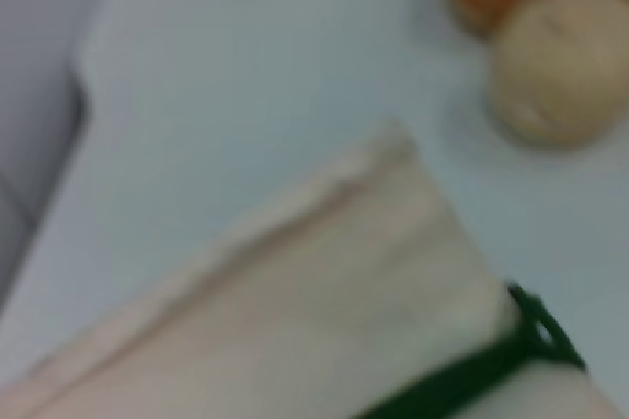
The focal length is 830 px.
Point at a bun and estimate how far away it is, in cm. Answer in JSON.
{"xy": [570, 62], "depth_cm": 30.8}
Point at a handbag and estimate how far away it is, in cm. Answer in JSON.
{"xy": [323, 355], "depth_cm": 29.1}
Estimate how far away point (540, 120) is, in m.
0.322
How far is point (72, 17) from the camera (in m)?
0.439
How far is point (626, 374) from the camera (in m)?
0.280
